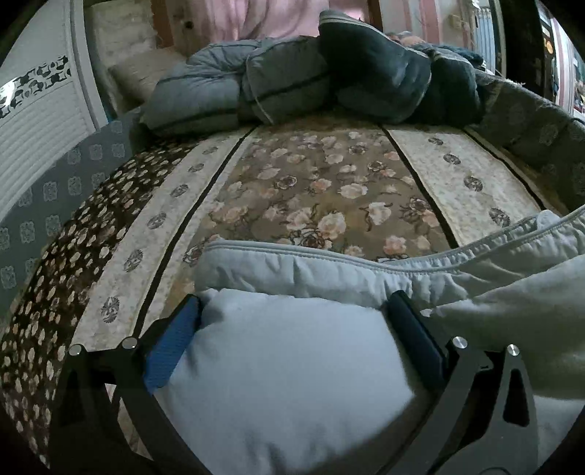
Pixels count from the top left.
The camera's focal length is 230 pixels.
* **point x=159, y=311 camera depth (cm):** 23
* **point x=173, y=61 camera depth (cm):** 106
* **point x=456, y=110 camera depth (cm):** 46
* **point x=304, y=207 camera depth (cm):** 32
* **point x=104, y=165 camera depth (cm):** 66
